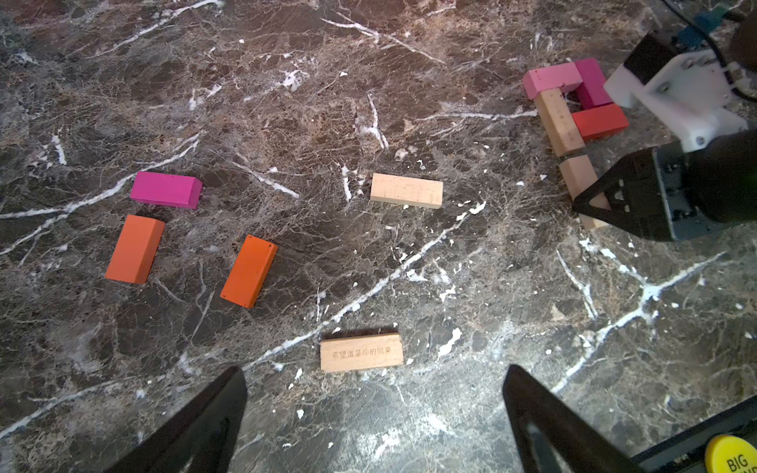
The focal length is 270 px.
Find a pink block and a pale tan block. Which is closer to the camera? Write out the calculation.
Pink block: at (550, 79), depth: about 31.5 cm
Pale tan block: at (406, 190), depth: about 27.8 cm
Comparison: 27.8 < 31.5
Answer: pale tan block
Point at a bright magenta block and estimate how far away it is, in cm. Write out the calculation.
Position in the image: (166, 189)
Opposite edges: (164, 205), (168, 174)
Span in the image = sqrt((168 - 164)^2 + (205 - 174)^2) = 31 px
Actual span: about 3.2 cm
Distance = focal length * actual span / span in the image = 270 * 3.2 / 31 = 27.9 cm
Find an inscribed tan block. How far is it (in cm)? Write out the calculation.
Position in the image: (361, 352)
Opposite edges: (321, 356), (402, 348)
Span in the image = sqrt((402 - 321)^2 + (356 - 348)^2) = 81 px
Actual span: about 7.4 cm
Distance = focal length * actual span / span in the image = 270 * 7.4 / 81 = 24.7 cm
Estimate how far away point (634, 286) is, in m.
0.274
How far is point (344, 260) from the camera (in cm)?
27.4
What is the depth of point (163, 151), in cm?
29.7
